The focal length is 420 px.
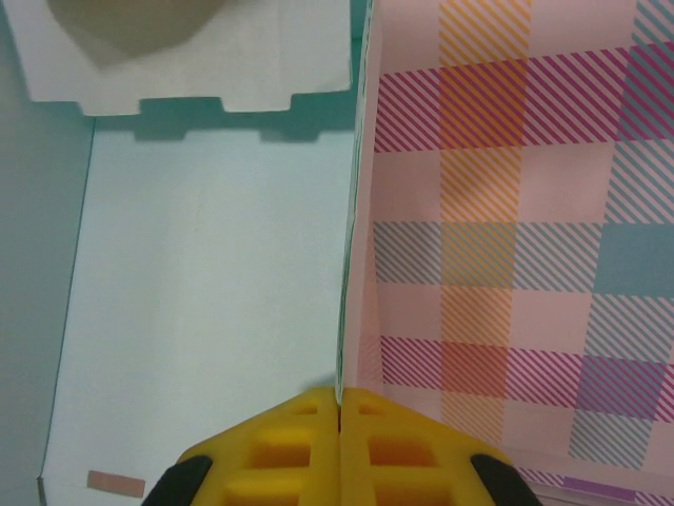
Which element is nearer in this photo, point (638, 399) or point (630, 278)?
point (630, 278)

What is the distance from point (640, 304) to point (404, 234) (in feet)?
0.925

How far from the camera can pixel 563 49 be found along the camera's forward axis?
1.324ft

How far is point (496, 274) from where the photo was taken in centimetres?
51.4

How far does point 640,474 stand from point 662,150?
0.441m

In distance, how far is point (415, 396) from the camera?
63.0 centimetres

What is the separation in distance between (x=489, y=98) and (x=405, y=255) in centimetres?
20.9

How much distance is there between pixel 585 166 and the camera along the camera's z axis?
0.437m

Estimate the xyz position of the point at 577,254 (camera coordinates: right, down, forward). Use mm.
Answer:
(284, 0, 475)

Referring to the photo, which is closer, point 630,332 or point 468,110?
point 468,110

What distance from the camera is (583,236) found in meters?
0.464

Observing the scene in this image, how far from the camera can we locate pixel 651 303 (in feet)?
1.539

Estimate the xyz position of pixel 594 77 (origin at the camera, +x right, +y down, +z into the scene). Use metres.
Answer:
(0.259, -0.175, 0.405)

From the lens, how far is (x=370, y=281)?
0.516 meters

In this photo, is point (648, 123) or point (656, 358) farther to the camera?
point (656, 358)

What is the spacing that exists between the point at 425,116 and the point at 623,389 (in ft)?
1.390

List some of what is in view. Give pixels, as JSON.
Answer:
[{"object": "mint panel", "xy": [211, 265]}]

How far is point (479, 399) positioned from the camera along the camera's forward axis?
1.949ft
